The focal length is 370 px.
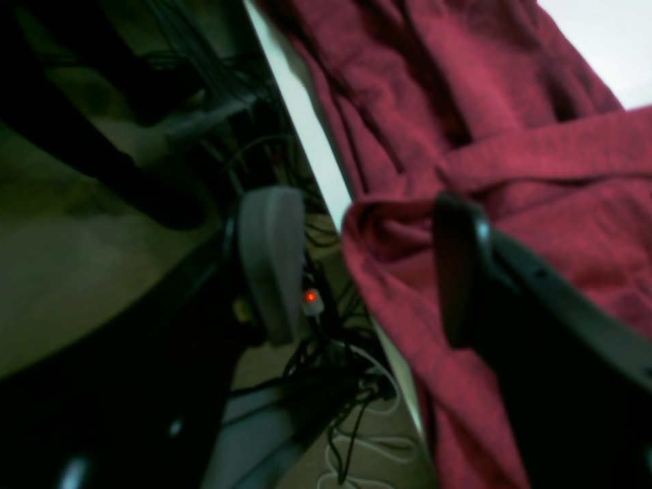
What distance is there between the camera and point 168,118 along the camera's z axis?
126.3 cm

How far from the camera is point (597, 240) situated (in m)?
0.160

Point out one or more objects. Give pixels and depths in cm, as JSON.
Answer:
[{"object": "t-shirt", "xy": [542, 136], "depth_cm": 18.2}]

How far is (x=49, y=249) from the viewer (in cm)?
122.3

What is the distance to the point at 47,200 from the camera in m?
1.270

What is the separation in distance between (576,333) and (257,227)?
0.066 metres

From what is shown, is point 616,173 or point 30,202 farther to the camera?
point 30,202

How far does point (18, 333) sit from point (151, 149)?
65.6 centimetres

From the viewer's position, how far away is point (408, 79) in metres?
0.216

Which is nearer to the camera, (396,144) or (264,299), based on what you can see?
(264,299)

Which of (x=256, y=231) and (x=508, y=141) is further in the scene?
(x=508, y=141)

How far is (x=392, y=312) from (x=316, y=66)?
0.160 m

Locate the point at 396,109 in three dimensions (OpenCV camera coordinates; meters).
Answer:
(0.041, -0.078, 0.212)

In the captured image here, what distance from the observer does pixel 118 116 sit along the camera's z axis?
1.295 metres

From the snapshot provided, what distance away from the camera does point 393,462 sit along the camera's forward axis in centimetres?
77.7

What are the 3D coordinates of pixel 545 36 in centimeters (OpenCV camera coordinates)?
(12.6, -12.0, 20.0)

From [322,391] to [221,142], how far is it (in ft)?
3.296

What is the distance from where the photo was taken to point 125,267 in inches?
45.74
